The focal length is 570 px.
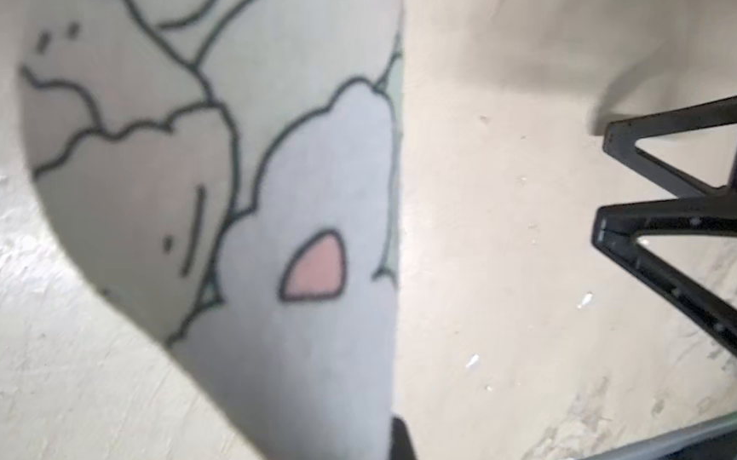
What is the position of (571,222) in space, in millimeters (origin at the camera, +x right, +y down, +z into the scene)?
(107, -5, 300)

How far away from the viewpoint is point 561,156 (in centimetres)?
28.0

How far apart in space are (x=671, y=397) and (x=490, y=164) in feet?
0.816

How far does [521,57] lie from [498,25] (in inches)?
0.77

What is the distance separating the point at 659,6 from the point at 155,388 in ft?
0.924

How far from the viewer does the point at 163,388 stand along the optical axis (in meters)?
0.233

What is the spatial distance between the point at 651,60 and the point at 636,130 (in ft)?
0.150

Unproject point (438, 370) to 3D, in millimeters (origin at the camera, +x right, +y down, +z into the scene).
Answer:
(35, 62, 297)

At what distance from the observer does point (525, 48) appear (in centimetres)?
24.6

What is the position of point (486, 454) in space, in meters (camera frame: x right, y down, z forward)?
(0.065, 0.112, 0.336)

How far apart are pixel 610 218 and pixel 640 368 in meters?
0.211

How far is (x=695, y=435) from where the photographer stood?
441 mm

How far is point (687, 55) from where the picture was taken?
0.295 metres

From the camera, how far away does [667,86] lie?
296 millimetres

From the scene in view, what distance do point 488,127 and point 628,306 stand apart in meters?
0.163

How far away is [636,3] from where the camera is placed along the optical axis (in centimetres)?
26.5

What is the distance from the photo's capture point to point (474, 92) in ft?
0.798

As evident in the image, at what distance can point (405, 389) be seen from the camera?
0.291 meters
